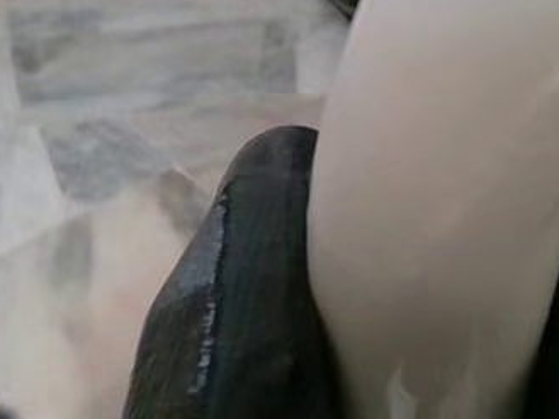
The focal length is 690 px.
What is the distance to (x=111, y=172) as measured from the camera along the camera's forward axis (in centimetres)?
115.3

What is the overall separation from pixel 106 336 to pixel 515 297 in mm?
922

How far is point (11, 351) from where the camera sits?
932mm

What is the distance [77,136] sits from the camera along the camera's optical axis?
122.6 cm

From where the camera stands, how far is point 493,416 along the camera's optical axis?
0.219 feet

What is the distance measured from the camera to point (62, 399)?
880 mm

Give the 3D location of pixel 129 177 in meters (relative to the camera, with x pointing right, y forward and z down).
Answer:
(-0.244, 1.143, -0.055)

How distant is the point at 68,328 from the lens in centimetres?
94.9

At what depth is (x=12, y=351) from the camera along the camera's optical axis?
932 millimetres

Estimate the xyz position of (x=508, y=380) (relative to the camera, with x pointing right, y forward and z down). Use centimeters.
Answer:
(2.2, 6.5, 1.6)

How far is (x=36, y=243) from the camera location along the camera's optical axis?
1.058 m

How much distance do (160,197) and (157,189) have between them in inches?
0.90

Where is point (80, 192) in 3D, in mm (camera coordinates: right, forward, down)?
(-318, 1126, -29)

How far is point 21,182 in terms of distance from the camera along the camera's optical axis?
1.152 m

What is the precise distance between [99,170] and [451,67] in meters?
1.124
